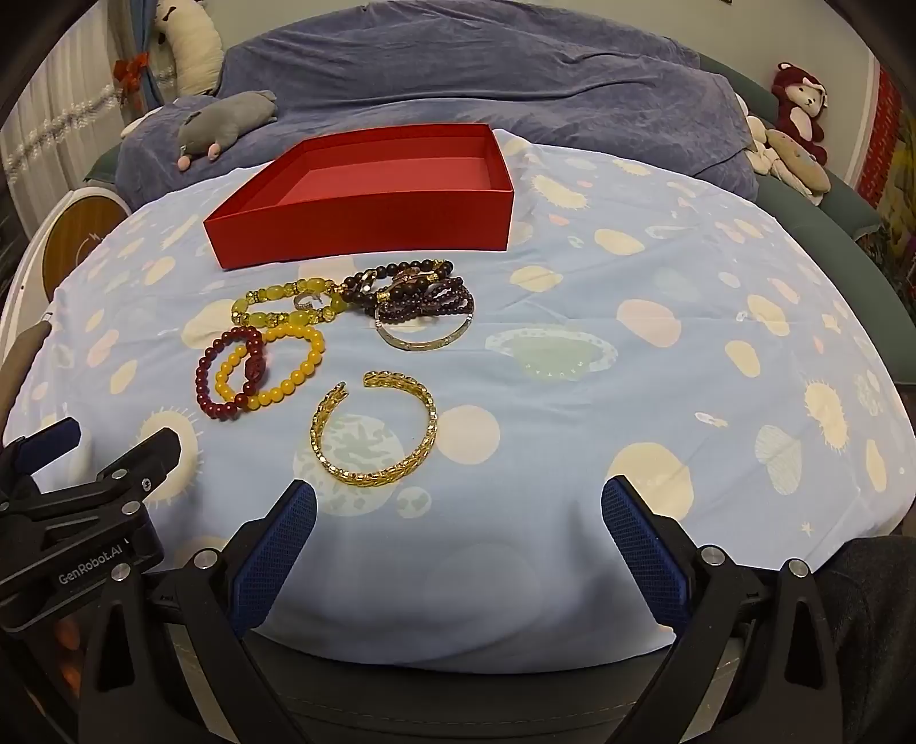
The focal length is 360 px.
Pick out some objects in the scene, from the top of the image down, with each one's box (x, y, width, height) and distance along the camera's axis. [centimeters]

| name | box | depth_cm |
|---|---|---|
| red box | [204, 124, 310, 145] | 32.3 |
| dark red bead bracelet | [195, 326, 71, 94] | 16.8 |

